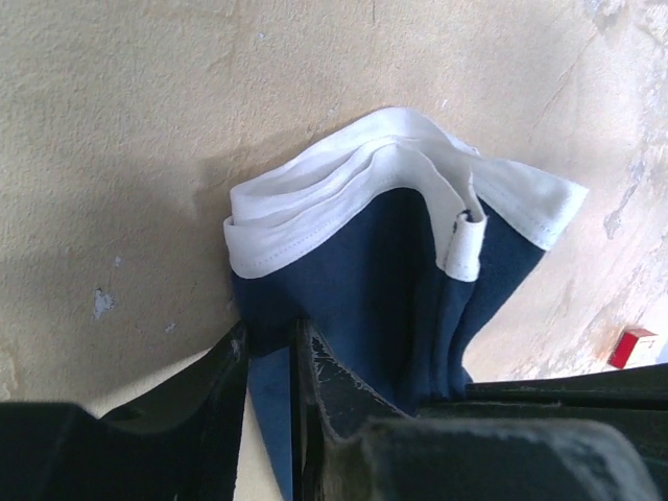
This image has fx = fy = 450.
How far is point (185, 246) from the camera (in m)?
0.130
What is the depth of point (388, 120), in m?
0.152
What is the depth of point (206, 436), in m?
0.071
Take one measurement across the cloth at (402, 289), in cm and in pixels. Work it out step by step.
Actual span ≈ 8.7 cm
Endpoints: (315, 144), (463, 390)
Apparent span = √((463 - 315)² + (390 - 144)²) = 287 px
